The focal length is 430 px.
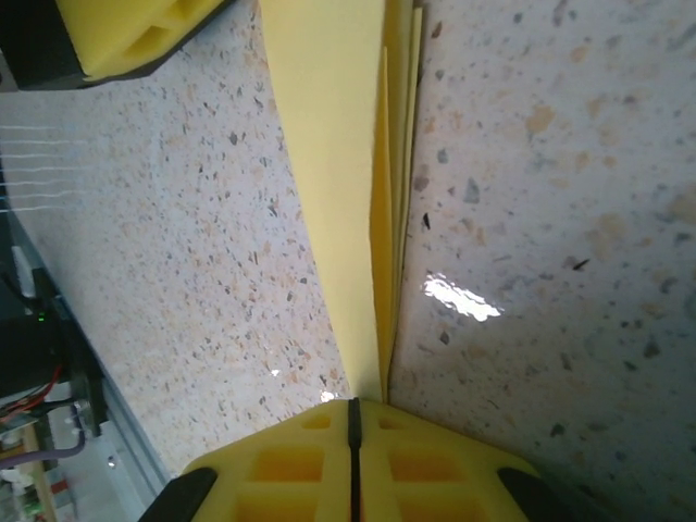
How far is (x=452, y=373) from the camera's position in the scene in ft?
0.25

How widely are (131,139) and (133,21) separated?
0.10 metres

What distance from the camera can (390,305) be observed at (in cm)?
8.1

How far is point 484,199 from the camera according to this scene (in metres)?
0.06

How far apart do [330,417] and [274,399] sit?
0.05 m

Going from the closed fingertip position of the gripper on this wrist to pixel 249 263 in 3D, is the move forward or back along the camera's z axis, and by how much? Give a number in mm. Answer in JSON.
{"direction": "forward", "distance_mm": 27}

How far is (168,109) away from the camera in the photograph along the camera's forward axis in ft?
0.46

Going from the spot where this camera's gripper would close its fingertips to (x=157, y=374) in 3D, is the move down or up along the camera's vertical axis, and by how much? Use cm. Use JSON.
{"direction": "down", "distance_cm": 1.9}

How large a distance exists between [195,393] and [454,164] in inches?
5.93

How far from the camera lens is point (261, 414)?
0.439ft

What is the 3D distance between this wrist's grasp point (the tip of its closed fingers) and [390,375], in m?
0.01

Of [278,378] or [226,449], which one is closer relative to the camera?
[226,449]

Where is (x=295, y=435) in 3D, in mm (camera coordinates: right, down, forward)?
(-9, 29, 73)

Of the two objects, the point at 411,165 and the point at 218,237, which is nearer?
the point at 411,165

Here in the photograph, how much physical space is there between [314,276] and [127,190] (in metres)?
0.13

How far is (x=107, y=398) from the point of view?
319 millimetres

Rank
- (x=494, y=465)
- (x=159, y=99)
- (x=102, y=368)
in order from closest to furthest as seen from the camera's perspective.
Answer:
1. (x=494, y=465)
2. (x=159, y=99)
3. (x=102, y=368)

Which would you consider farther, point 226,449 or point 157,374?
point 157,374

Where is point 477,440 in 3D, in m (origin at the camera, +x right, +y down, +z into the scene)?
(0.022, 0.029, 0.071)

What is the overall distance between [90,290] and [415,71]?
289 millimetres

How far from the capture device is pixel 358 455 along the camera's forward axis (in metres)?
0.07

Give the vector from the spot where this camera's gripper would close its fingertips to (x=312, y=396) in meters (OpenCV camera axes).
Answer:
(-0.011, -0.001, 0.017)

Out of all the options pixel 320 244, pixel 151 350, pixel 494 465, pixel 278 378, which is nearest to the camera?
pixel 494 465

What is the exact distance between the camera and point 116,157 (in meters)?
0.19

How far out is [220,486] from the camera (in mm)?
58

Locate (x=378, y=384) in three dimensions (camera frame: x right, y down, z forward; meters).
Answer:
(0.006, 0.024, 0.087)

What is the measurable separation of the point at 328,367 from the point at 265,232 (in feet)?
0.12
